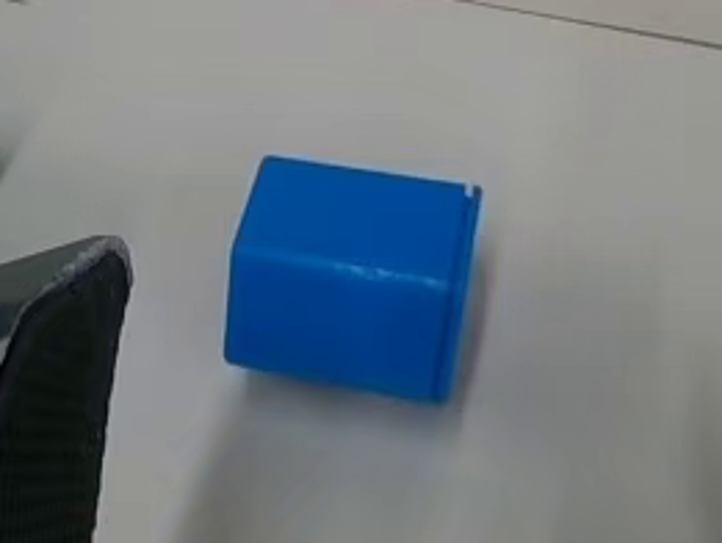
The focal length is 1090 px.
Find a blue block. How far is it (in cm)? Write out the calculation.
Location: (358, 278)
Edge pixels: (232, 261), (470, 297)
Span in the image = sqrt((470 - 232)^2 + (297 - 261)^2) = 241 px
Actual span ≈ 2.9 cm
Distance = focal length * actual span / span in the image = 1090 * 2.9 / 241 = 13.1 cm
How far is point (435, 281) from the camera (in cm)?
13.1
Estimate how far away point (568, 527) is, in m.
0.14
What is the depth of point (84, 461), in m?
0.09
